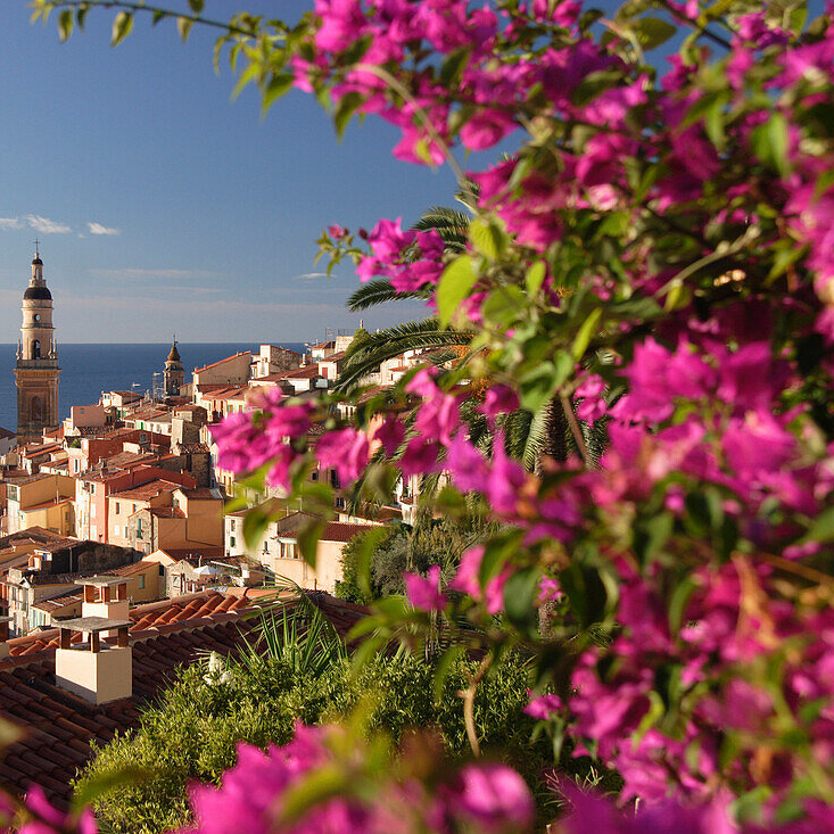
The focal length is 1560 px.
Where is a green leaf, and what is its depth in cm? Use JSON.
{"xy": [108, 783], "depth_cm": 71.4}
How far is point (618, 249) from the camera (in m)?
0.803
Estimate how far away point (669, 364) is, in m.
0.739
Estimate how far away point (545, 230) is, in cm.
79.9
